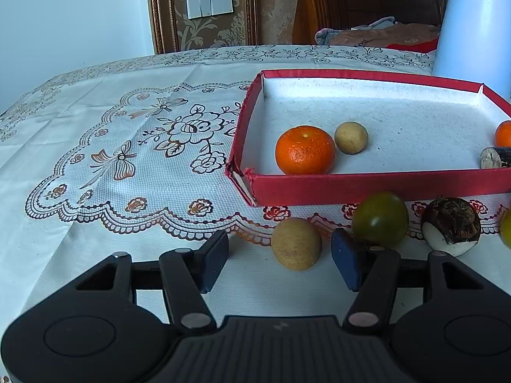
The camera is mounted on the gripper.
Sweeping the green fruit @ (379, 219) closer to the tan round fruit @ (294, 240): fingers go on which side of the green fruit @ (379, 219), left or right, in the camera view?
Right
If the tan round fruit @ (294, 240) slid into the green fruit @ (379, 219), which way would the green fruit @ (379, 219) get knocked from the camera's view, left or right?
Right
